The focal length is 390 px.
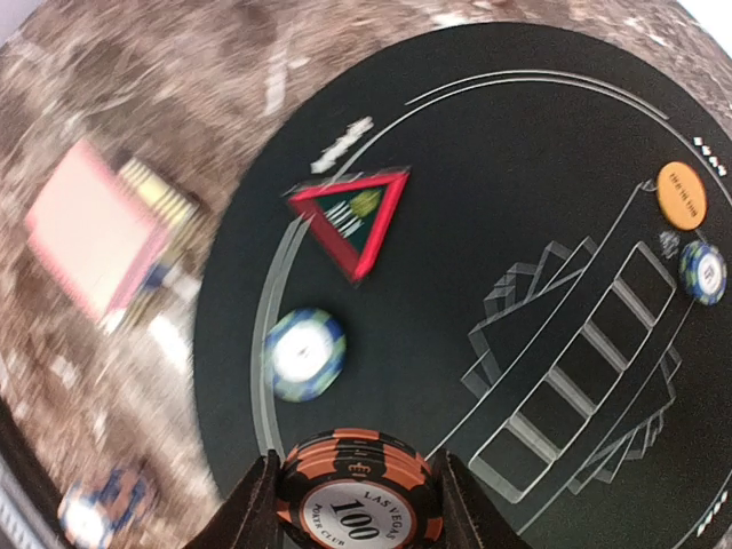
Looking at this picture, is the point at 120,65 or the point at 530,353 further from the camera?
the point at 120,65

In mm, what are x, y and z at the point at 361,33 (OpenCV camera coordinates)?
(4, -167, 236)

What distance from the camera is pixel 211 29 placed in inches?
9.64

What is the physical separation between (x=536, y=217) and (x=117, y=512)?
0.30 m

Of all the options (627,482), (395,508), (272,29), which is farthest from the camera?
(272,29)

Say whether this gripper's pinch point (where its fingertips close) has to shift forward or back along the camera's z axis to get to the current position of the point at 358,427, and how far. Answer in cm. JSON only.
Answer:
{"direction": "forward", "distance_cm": 11.6}

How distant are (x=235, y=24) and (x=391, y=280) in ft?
0.73

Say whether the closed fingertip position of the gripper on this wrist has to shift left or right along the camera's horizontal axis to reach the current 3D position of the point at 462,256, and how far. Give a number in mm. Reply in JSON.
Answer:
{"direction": "right", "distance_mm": 60}

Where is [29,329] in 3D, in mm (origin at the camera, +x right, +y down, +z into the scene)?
(-256, 43, 231)

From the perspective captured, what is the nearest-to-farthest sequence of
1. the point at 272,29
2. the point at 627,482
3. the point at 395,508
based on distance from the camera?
the point at 395,508 < the point at 627,482 < the point at 272,29

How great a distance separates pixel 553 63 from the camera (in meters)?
0.22

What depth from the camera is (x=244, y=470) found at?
0.21 metres

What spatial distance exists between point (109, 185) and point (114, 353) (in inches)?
4.33

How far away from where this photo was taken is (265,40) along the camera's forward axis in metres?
0.24

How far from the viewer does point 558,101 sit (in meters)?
0.22

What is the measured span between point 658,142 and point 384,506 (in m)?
0.29

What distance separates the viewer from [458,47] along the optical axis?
22.9 centimetres

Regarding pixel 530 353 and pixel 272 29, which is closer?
pixel 530 353

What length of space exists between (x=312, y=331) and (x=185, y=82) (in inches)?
7.83

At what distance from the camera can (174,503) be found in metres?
0.21

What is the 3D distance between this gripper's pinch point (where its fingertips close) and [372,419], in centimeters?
12.0

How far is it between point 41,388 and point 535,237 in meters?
0.36

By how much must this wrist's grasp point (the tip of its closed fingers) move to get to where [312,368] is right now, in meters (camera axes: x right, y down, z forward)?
(-0.022, -0.004, 0.103)

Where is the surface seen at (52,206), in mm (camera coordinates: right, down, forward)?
(-199, -45, 201)

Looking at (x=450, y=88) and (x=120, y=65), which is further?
(x=120, y=65)

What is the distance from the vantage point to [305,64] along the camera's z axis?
0.774ft

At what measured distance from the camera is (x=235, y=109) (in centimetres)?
23.6
